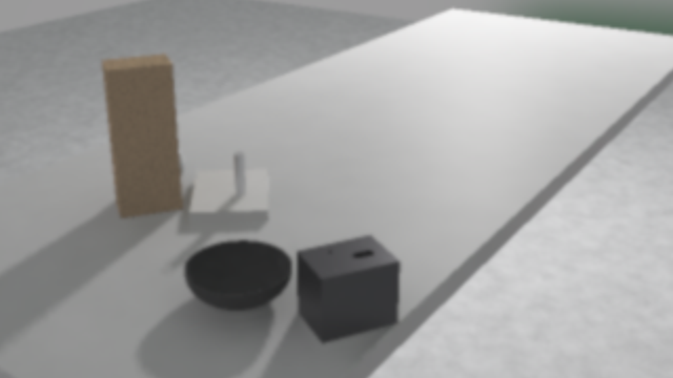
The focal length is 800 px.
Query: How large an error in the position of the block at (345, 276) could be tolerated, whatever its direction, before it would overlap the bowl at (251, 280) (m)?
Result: 0.011
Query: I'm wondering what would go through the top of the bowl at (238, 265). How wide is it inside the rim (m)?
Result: 0.107
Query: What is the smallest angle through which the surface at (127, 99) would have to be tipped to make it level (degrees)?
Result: 90
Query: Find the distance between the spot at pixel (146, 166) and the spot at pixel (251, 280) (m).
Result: 0.222
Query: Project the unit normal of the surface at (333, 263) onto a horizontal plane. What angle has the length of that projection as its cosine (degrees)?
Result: 90
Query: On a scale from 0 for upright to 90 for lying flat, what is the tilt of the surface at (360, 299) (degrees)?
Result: 0
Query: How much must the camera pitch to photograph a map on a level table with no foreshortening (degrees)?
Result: 65
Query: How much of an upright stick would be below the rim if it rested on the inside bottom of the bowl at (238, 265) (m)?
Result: 0.031
